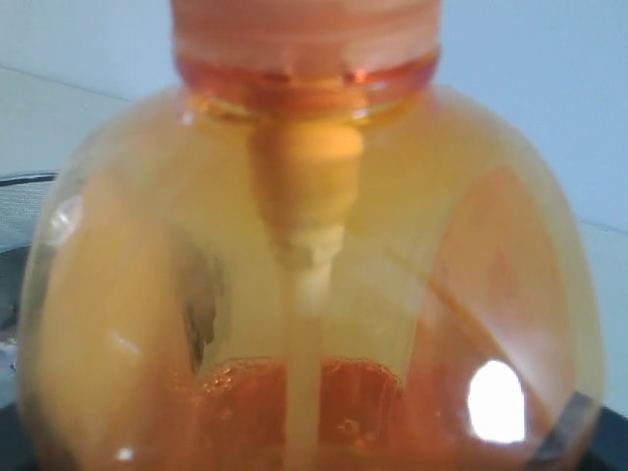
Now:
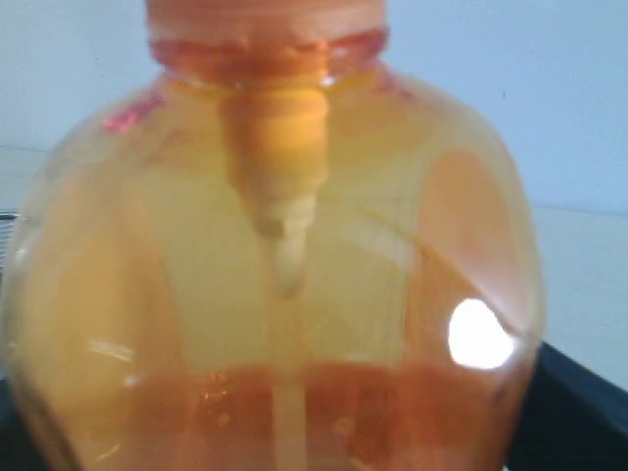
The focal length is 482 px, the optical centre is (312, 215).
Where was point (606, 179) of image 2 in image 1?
out of view
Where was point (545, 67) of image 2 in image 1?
out of view
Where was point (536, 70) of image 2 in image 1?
out of view
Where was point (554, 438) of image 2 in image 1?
on the gripper
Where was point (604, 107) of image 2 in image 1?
out of view
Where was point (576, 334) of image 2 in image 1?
out of view
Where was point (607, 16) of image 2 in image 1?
out of view
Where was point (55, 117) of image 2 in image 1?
[149, 70]
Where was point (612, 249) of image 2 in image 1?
out of view
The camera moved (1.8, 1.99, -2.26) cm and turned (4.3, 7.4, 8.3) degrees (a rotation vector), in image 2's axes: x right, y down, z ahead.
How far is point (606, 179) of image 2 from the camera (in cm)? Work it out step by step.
Match in image 1: out of view, so can't triangulate
Estimated depth ≈ 42.3 cm
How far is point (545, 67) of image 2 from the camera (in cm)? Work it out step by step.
Match in image 1: out of view, so can't triangulate
Estimated depth ≈ 38.4 cm
